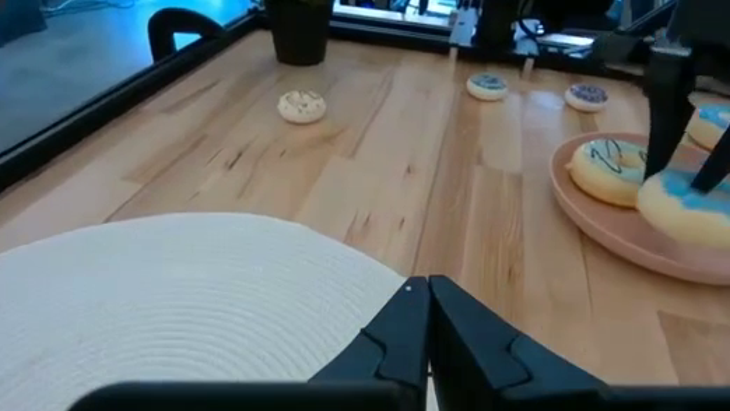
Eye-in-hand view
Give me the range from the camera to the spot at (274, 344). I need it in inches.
It's 10.0 in away.
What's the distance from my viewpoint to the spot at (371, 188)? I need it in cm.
Looks like 38.7 cm.
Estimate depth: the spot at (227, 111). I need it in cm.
Depth: 49.1 cm.
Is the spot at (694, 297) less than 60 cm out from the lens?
Yes.
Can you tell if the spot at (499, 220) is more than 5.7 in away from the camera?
Yes.
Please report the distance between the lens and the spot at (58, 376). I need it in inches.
About 9.2 in.
